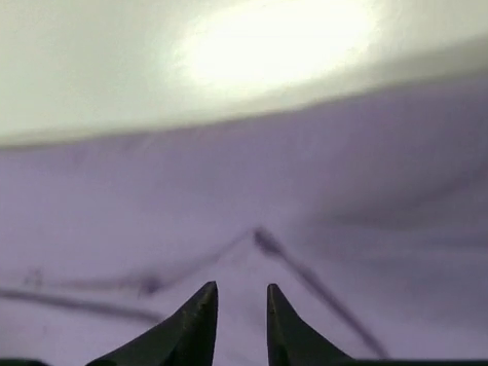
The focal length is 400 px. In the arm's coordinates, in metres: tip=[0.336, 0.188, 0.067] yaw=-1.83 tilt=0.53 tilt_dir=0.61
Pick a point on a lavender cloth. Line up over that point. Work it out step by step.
Lavender cloth: at (424, 199)
Spot straight below the gripper: (292, 227)
Error right in the picture ≈ 0.055 m
Error up in the picture ≈ 0.024 m
Picture right, in the arm's axes = (cos(yaw), sin(yaw)) = (cos(-1.83), sin(-1.83)) = (-0.256, -0.967)
Picture up, in the arm's axes = (-sin(yaw), cos(yaw)) = (0.967, -0.256)
Move = error right × picture right + error up × picture up = 0.055 × (-0.256, -0.967) + 0.024 × (0.967, -0.256) = (0.009, -0.059) m
Goal = tip + move = (0.336, 0.188) + (0.009, -0.059) = (0.345, 0.129) m
Length of the move = √(0.009² + (-0.059)²) = 0.060 m
Lined up before the move (within 0.02 m)? 0.060 ≥ 0.02, so no
